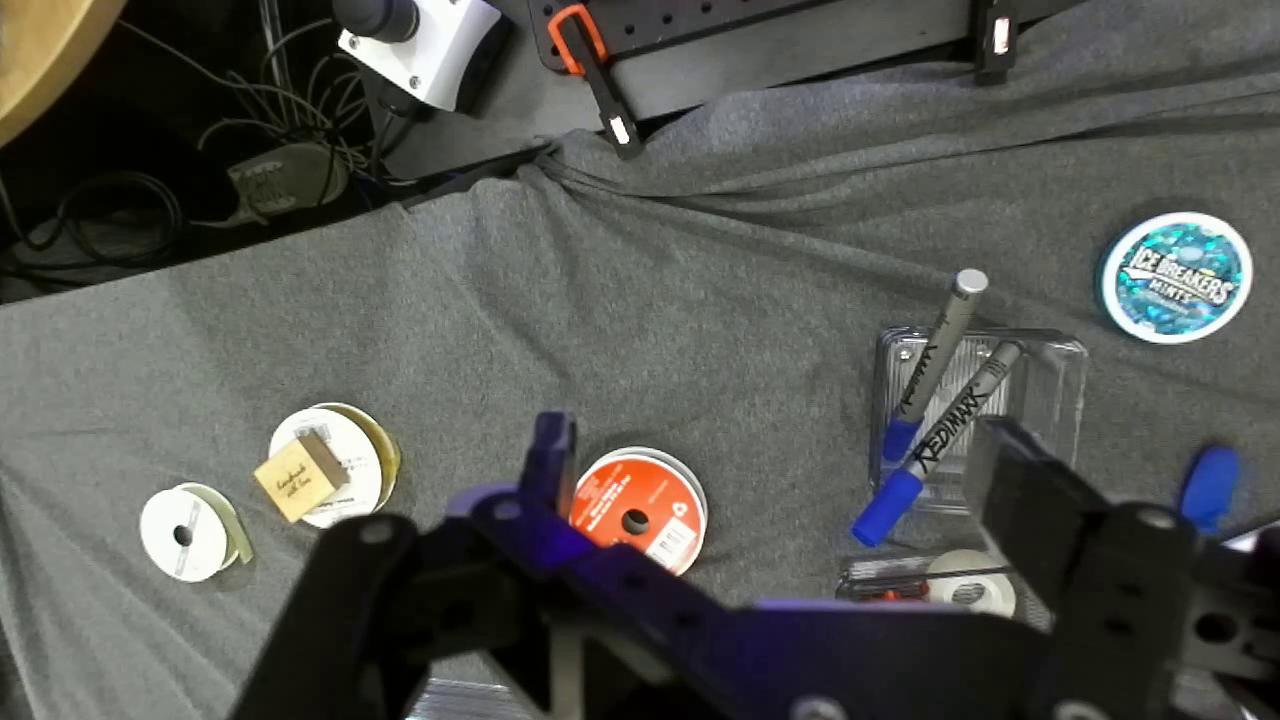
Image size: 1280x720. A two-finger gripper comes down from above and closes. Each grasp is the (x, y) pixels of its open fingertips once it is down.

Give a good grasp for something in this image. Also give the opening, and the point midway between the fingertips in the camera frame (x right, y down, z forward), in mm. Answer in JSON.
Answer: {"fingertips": [[932, 602], [934, 544]], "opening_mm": 43, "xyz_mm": [207, 148, 516]}

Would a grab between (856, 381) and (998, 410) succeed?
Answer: Yes

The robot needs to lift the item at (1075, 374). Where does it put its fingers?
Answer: [[864, 359], [1020, 418]]

